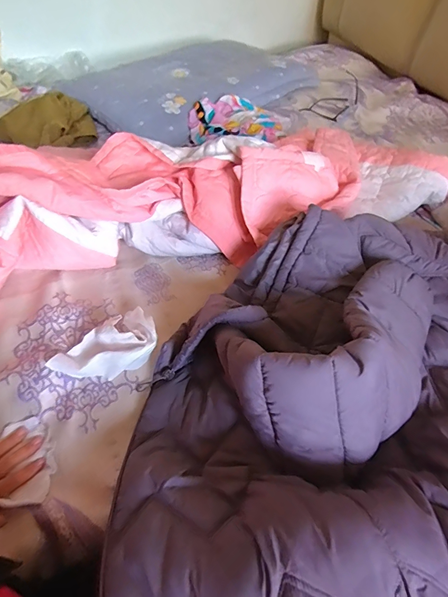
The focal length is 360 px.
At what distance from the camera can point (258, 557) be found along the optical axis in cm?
30.1

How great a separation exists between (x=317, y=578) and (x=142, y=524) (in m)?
0.168

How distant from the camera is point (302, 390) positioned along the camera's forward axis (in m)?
0.358

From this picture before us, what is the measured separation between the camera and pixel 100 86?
1.000m

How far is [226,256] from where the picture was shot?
0.686 meters

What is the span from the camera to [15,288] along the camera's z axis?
0.643 metres

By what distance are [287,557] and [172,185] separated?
22.88 inches

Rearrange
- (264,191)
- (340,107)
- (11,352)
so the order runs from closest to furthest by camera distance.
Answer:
(11,352) → (264,191) → (340,107)

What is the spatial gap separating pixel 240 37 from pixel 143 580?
199.8 cm

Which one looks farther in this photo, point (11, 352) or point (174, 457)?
point (11, 352)

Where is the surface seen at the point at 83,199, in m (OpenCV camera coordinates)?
(-0.233, -0.165, 0.601)

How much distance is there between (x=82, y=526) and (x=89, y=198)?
18.60 inches

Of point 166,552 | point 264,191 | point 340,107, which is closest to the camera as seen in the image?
point 166,552

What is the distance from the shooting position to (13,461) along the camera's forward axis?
48.4cm

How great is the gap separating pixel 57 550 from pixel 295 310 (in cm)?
42.6

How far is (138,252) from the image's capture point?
703 mm

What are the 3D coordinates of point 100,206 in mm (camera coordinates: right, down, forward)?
(-210, -156, 614)

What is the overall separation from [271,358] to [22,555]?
1.172 feet

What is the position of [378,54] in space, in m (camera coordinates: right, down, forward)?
(0.556, -0.882, 1.305)

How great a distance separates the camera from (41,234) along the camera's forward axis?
1.971 ft

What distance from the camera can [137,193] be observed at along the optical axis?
61.4 centimetres

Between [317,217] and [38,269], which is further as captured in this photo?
[38,269]

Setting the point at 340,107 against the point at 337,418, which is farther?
the point at 340,107
